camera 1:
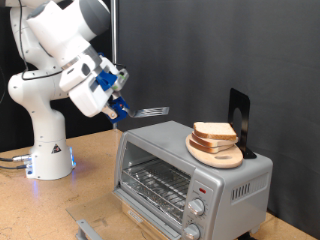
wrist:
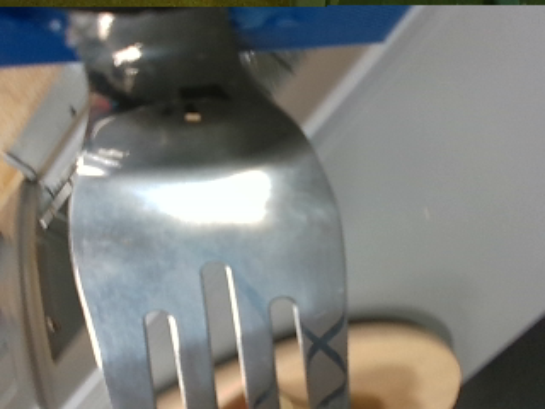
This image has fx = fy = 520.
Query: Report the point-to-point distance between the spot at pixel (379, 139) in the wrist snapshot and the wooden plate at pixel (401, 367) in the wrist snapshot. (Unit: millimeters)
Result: Looks like 113 mm.
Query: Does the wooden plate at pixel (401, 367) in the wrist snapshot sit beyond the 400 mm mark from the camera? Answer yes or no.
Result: no
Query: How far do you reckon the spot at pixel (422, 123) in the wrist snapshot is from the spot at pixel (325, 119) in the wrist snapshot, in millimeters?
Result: About 37 mm, straight-line.
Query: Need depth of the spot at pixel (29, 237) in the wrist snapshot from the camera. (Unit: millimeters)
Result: Roughly 305 mm.
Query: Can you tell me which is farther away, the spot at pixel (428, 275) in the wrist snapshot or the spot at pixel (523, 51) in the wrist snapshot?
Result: I think the spot at pixel (428, 275) in the wrist snapshot.
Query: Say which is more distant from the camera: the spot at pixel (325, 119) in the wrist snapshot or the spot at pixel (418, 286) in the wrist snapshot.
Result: My answer is the spot at pixel (418, 286) in the wrist snapshot.
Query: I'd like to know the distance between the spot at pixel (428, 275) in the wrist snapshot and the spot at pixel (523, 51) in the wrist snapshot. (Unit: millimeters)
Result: It comes to 103 mm.
